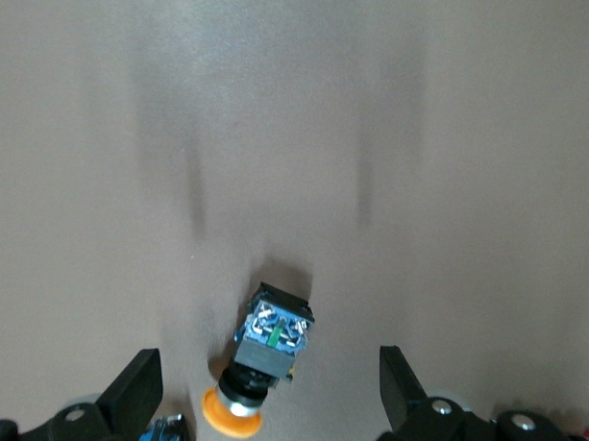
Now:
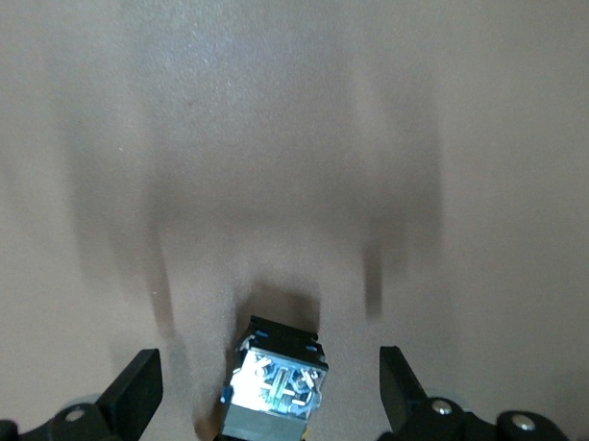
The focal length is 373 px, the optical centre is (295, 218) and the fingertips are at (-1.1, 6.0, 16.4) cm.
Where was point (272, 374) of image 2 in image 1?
[274, 321]
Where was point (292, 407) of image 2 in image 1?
[285, 347]
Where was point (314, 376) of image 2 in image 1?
[304, 326]
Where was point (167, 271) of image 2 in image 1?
[203, 243]
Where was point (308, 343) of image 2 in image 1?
[301, 305]
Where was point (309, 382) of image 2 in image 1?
[300, 330]
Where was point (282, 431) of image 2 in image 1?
[276, 363]
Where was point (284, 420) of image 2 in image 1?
[279, 355]
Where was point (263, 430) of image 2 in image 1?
[264, 361]
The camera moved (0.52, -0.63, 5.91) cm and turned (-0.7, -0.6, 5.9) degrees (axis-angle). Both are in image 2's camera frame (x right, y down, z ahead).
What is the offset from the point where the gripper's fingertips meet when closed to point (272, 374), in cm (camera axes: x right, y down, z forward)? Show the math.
Same point in image 1: (274, 321)
Lens distortion: small
With the camera's turn undone = (274, 321) rotated by (0.7, 0.6, -5.9) degrees = (288, 317)
Disparity in y = 317 − 374 = -57 px
Pixels from centre = 317 − 218 = 99 px
Depth = (focal length × move down − pixels from centre × move ahead) / disparity = (373 × (-0.63) − 99 × 5.91) / (-57) = (-234.99 − 585.09) / (-57) = -820.08 / (-57) = 14.4 cm
Right of the camera = (x − centre x) × depth / focal length = (272 − 295) × 14.4 / 373 = -0.9 cm
Down from the camera = (y − centre y) × depth / focal length = (374 − 218) × 14.4 / 373 = 6.0 cm
From the fingertips = (right, down, depth) − fingertips = (-0.9, 6.0, 14.4) − (-1.1, 6.0, 16.4) = (0.2, 0.0, -2.0) cm
Is that point where the fingertips would close? yes
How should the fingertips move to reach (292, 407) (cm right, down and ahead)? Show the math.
Same point in image 1: (285, 347)
Lens distortion: small
With the camera's turn undone = (285, 347) rotated by (0.7, 0.6, -5.9) degrees = (302, 342)
Disparity in y = 342 − 407 = -65 px
Pixels from centre = 342 − 218 = 124 px
Depth = (focal length × move down − pixels from centre × move ahead) / disparity = (373 × (-0.63) − 124 × 5.91) / (-65) = (-234.99 − 732.84) / (-65) = -967.83 / (-65) = 14.9 cm
Right of the camera = (x − centre x) × depth / focal length = (292 − 295) × 14.9 / 373 = -0.1 cm
Down from the camera = (y − centre y) × depth / focal length = (407 − 218) × 14.9 / 373 = 7.5 cm
From the fingertips = (right, down, depth) − fingertips = (-0.1, 7.5, 14.9) − (-1.1, 6.0, 16.4) = (1.0, 1.5, -1.5) cm
Is that point where the fingertips would close? maybe
